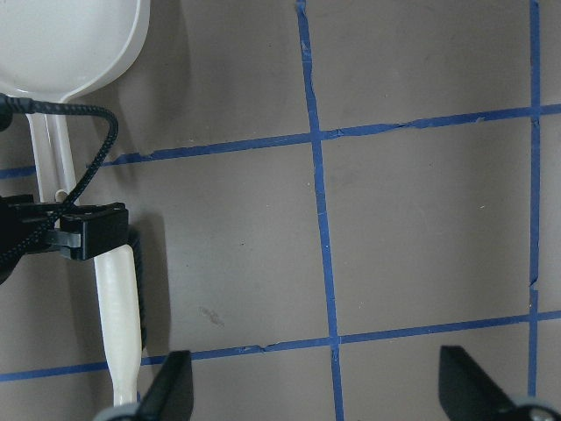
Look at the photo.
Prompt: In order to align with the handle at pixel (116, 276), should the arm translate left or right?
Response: The handle at pixel (116, 276) lies to the gripper's left.

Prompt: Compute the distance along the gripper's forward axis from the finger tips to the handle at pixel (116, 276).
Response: The approach-axis offset between the TCP and the handle at pixel (116, 276) is 24.1 cm.

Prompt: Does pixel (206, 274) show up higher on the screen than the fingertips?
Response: Yes.

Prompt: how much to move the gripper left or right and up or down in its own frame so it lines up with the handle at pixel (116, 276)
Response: The in-plane displacement from the gripper axis to the handle at pixel (116, 276) amounts to 17.7 cm left and 3.5 cm down.

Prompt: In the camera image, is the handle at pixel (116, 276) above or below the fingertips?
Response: The handle at pixel (116, 276) appears above the fingertips in the camera image.

